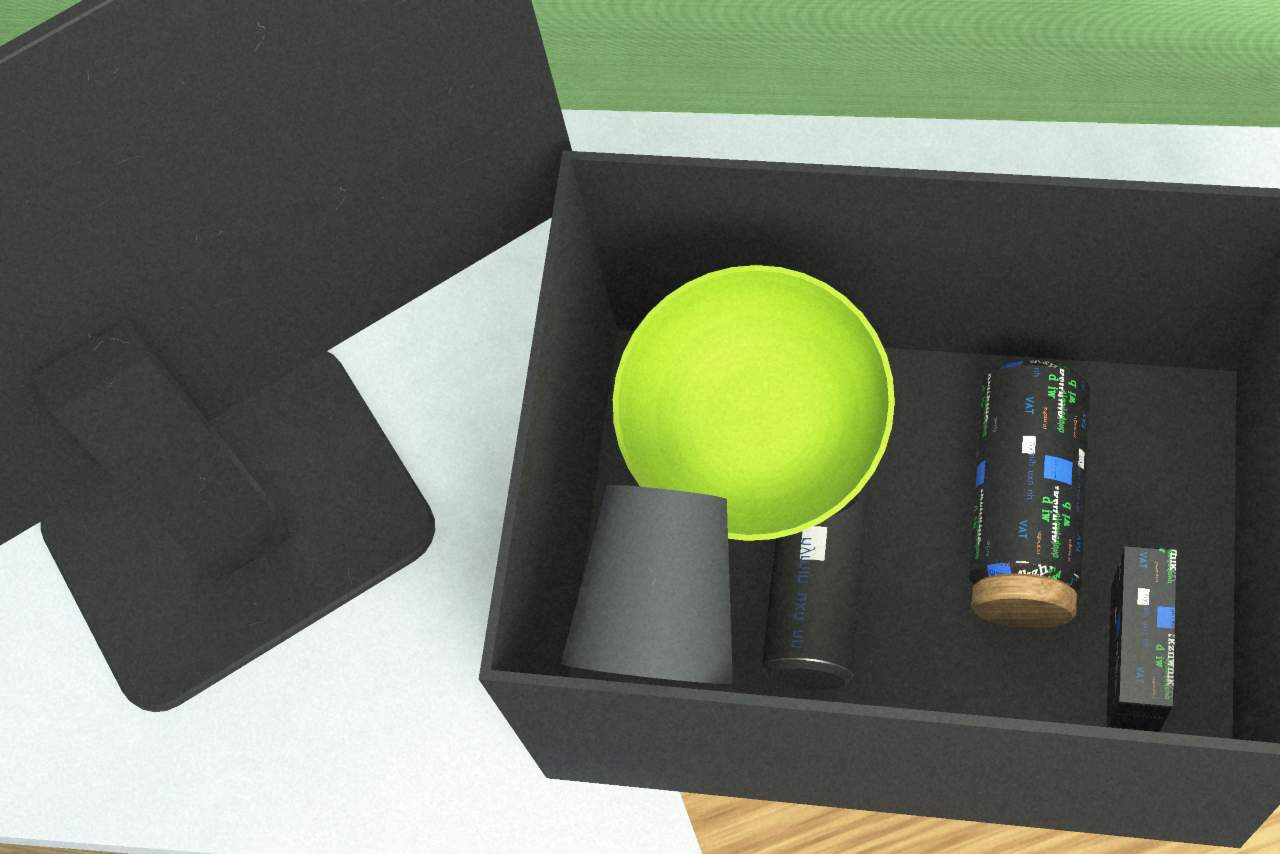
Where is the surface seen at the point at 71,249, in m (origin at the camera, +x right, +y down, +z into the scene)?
(-0.269, -0.084, 0.929)

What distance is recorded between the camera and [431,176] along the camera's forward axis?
1.05 metres

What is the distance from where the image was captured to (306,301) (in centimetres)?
107.7

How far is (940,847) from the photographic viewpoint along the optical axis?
3.692ft

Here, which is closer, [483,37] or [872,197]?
[483,37]

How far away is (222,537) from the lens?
1.18m

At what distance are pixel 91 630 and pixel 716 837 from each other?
0.41 m

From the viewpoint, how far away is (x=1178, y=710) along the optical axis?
1.14m

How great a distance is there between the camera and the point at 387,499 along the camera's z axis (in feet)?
4.06

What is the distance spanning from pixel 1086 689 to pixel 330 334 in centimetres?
48.5

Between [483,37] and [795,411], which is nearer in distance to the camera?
[483,37]

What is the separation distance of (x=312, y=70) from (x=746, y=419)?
313mm

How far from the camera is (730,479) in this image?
1076 mm

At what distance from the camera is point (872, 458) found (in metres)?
1.03

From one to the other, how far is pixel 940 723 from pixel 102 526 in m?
0.59

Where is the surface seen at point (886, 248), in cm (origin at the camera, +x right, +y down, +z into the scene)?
(14.1, -10.2, 112.3)
